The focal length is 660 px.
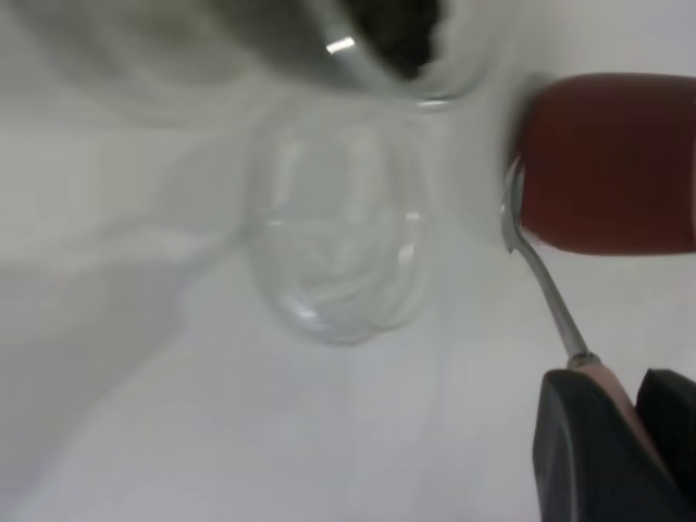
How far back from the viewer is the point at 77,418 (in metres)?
0.175

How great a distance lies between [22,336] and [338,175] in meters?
0.123

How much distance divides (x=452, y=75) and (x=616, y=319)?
300mm

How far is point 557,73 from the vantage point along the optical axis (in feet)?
1.267

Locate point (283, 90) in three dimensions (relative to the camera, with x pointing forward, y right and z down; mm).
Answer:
(221, -24, -59)

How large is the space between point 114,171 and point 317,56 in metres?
0.088

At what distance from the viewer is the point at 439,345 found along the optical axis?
0.318m

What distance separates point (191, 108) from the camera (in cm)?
19.4

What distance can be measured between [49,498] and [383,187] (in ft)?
0.528

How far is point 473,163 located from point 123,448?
21.0 centimetres

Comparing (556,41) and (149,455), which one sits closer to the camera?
(149,455)

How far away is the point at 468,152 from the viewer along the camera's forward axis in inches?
12.57

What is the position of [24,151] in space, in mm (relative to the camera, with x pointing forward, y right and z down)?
(159, -78, -28)

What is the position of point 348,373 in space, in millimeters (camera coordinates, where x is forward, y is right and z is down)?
(264, -3, 42)

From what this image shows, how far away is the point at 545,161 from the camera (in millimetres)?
336

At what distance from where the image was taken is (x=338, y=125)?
0.801ft

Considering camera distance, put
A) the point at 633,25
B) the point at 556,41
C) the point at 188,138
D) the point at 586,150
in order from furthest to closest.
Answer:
the point at 633,25 → the point at 556,41 → the point at 586,150 → the point at 188,138

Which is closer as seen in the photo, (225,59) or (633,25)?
(225,59)

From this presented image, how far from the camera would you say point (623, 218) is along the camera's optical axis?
1.036 feet

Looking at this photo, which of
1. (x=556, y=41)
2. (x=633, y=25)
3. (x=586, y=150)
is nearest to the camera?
(x=586, y=150)

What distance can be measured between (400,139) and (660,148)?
12.3 centimetres

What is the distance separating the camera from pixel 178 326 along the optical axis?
198mm

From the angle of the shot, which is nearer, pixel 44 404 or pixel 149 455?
pixel 44 404
